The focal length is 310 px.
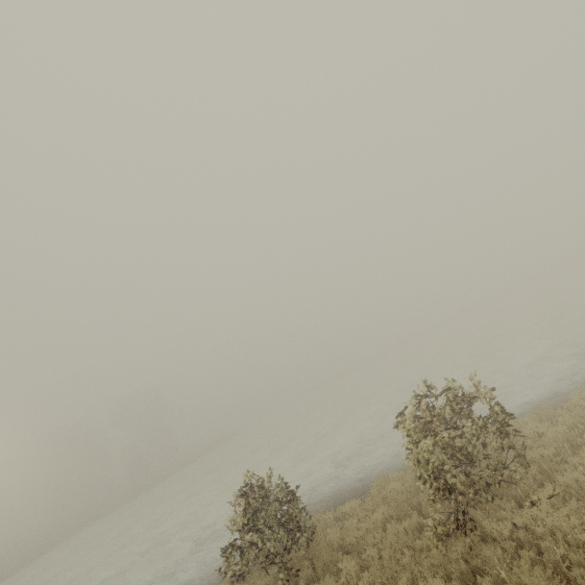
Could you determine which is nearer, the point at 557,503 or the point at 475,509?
the point at 557,503

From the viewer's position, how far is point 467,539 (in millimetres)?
5583

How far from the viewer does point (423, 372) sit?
28852 millimetres

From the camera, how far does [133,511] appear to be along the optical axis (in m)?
30.0

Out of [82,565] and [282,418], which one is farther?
[282,418]

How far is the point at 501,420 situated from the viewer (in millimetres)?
6743

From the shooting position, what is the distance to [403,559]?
229 inches

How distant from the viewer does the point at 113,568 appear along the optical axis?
16.5 metres

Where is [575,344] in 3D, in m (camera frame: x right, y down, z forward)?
(14.08, 2.62, 15.15)

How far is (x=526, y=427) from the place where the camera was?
27.1 ft

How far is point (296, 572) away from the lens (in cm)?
718

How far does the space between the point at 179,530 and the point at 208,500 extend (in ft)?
11.1

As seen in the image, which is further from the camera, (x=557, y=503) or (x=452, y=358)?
(x=452, y=358)

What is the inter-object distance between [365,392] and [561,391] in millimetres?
23959

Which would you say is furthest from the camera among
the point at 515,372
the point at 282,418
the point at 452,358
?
the point at 282,418

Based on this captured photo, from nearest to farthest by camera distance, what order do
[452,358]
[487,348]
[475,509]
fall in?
1. [475,509]
2. [487,348]
3. [452,358]

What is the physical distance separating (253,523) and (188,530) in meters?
11.6

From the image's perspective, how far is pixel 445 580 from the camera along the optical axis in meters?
5.55

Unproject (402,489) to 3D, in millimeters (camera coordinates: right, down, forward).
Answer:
(3139, 5666, 8755)
